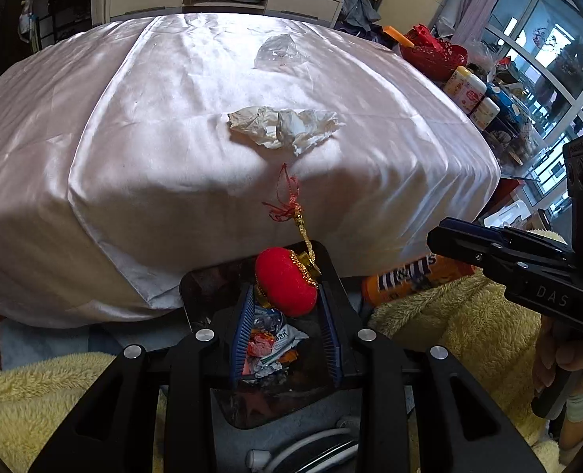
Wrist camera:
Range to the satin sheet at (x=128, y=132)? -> About 138mm.
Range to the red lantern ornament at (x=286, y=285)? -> About 103mm.
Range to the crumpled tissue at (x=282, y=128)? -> About 181mm.
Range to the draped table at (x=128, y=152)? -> About 131mm.
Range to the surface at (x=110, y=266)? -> About 181mm.
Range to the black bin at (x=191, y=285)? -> About 255mm.
